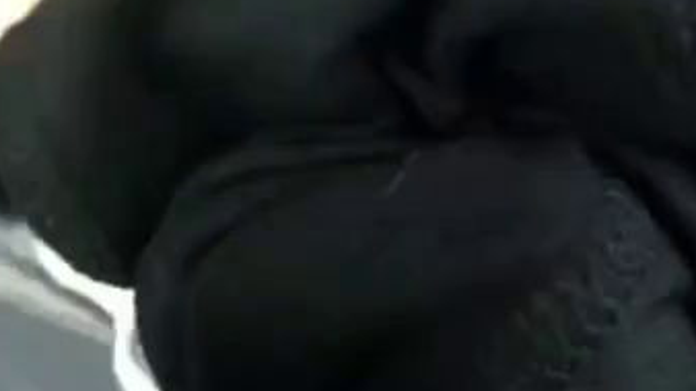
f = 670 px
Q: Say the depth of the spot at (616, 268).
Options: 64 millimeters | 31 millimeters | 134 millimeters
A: 64 millimeters
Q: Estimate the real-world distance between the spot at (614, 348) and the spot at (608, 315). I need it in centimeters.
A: 0.3 centimeters
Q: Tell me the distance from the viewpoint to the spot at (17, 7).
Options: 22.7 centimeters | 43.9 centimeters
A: 22.7 centimeters
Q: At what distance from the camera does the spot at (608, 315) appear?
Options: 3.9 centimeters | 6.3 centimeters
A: 6.3 centimeters
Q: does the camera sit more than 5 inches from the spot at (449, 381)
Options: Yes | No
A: No
